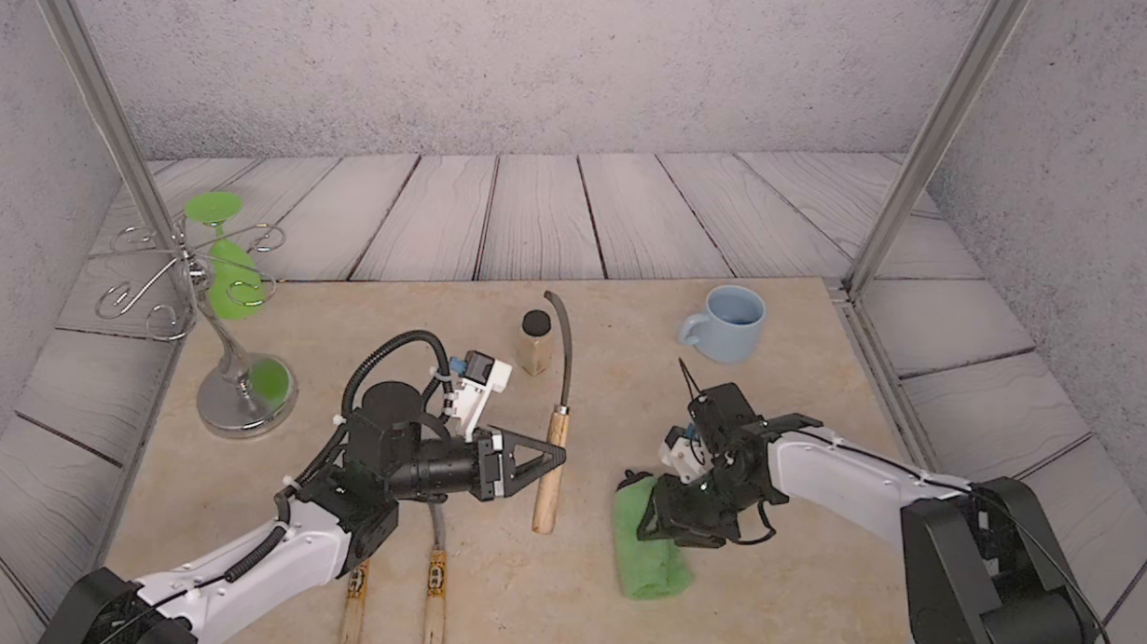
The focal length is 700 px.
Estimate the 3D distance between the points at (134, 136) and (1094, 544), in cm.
134.3
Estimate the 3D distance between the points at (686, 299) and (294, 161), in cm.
69.4
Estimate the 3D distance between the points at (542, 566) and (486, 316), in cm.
44.3
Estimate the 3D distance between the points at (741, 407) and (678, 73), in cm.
49.3
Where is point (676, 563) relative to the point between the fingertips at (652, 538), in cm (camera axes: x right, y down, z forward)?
2.5, 2.6, -2.1
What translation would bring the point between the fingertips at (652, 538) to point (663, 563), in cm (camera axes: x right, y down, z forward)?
0.1, 1.5, -5.4
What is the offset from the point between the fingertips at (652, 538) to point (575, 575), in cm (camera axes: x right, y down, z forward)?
-9.8, 4.7, -0.1
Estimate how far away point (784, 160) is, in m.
1.093
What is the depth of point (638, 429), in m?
1.063
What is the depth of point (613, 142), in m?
1.068
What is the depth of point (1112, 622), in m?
0.774
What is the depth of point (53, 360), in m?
0.884
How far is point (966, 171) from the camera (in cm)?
99.8
